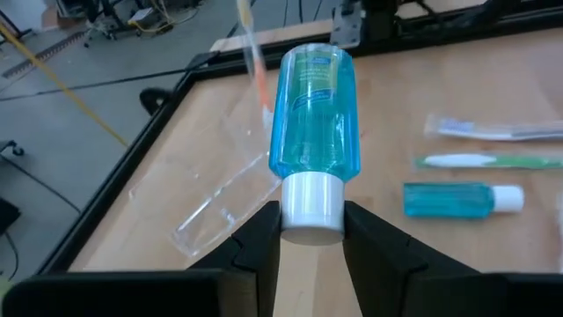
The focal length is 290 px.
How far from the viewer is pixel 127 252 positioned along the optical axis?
1.080 ft

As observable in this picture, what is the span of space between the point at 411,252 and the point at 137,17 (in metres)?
4.886

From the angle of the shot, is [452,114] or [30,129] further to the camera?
[30,129]

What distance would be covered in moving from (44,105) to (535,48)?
4.134 metres

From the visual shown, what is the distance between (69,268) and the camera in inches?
13.25

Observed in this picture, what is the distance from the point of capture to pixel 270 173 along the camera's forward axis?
350 millimetres

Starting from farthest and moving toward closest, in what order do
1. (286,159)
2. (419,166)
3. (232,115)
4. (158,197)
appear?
(232,115), (158,197), (419,166), (286,159)

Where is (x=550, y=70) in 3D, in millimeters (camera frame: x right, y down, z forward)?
(319, -109, 338)

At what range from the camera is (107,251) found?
1.110 ft

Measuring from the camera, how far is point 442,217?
0.837 feet

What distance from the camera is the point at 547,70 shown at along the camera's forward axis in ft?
1.112

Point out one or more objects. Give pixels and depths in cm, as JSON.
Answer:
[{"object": "pink toothbrush", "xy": [253, 62], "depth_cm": 33.1}]

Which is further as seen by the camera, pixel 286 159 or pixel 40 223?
pixel 40 223

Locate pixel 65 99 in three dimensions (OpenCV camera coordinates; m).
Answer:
(-2.407, -0.686, 3.110)

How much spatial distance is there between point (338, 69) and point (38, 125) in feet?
12.114

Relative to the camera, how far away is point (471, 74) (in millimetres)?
371

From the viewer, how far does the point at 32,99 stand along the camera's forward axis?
3392 mm

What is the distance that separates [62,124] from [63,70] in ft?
5.555
